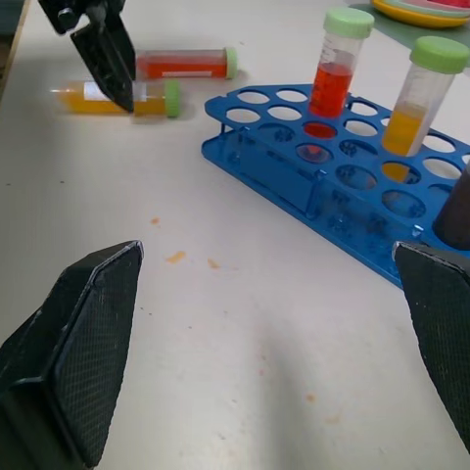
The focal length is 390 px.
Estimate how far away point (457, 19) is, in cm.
69.0
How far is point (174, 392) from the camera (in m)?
0.181
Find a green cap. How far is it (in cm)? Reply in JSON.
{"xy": [438, 54], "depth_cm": 23.9}
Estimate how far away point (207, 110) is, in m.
0.304
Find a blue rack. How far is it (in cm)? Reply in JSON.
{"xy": [331, 183], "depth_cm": 25.2}
